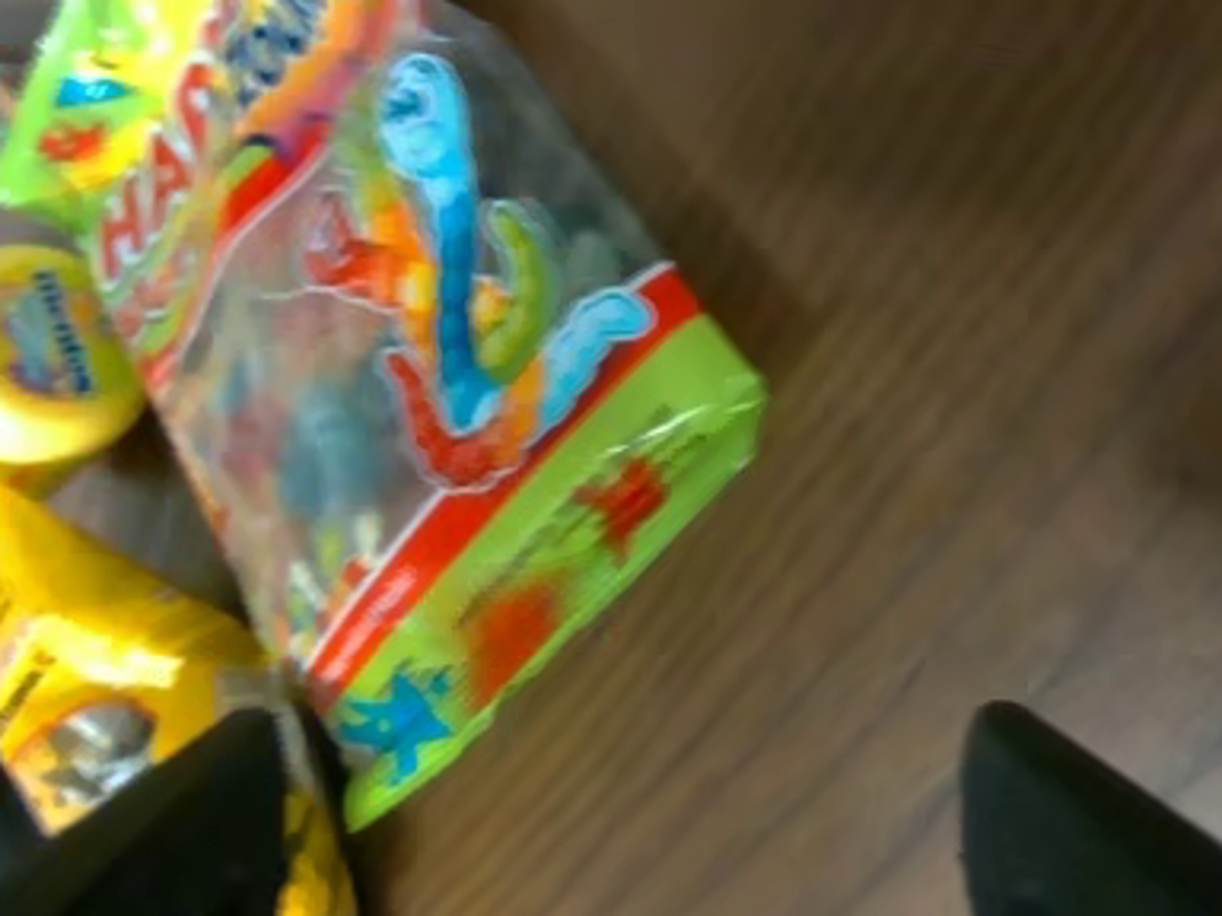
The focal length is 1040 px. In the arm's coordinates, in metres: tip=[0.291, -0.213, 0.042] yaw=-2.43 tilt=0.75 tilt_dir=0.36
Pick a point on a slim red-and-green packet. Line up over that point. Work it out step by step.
Slim red-and-green packet: at (453, 386)
Spot straight below the gripper: (897, 610)
Gap right in the image ~ -0.067 m
Gap up in the image ~ 0.026 m
Image right, in the arm's axes = (cos(yaw), sin(yaw)) = (cos(-2.43), sin(-2.43)) = (-0.757, -0.653)
Image up, in the arm's axes = (-sin(yaw), cos(yaw)) = (0.653, -0.757)
Move = gap right * image right + gap up * image up = -0.067 * (-0.757, -0.653) + 0.026 * (0.653, -0.757) = (0.068, 0.024) m
New position = tip + move = (0.291, -0.213) + (0.068, 0.024) = (0.359, -0.189) m
Distance to move = sqrt(0.068**2 + 0.024**2) = 0.072 m
Already lined up (within 0.02 m)? 0.072 >= 0.02, so no
